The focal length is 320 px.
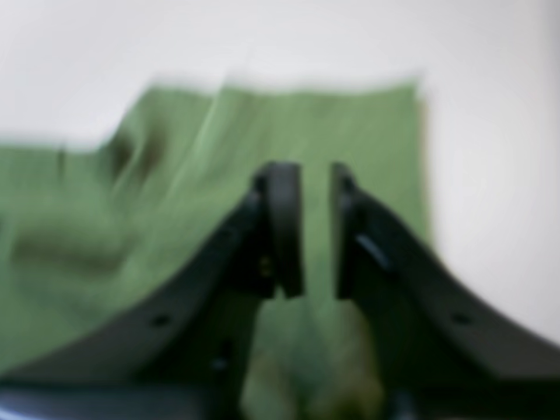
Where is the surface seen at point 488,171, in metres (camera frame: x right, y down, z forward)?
(0.108, -0.020, 0.155)

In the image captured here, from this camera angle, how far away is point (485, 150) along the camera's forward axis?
0.16 m

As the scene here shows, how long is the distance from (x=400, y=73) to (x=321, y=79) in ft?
0.16

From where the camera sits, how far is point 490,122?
0.541 feet

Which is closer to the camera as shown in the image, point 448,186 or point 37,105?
point 448,186

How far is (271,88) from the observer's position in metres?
0.20

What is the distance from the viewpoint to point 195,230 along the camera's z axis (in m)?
0.16

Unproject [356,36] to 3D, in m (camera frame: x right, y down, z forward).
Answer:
(0.050, -0.113, 0.203)

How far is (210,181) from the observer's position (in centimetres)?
17.4

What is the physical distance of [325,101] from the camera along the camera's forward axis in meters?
0.19

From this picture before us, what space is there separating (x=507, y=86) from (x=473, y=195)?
2.97 inches

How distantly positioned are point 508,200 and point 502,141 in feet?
0.11

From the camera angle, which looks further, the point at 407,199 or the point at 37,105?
the point at 37,105

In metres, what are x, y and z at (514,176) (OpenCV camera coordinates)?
(0.120, -0.017, 0.152)

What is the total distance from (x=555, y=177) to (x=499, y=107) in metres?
0.05

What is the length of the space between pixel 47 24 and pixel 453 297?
0.32 m

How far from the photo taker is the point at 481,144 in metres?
0.16

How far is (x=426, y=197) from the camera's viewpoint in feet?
0.51

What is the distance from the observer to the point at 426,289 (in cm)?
6.0

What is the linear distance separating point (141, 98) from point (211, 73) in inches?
1.77

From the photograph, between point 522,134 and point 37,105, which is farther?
point 37,105
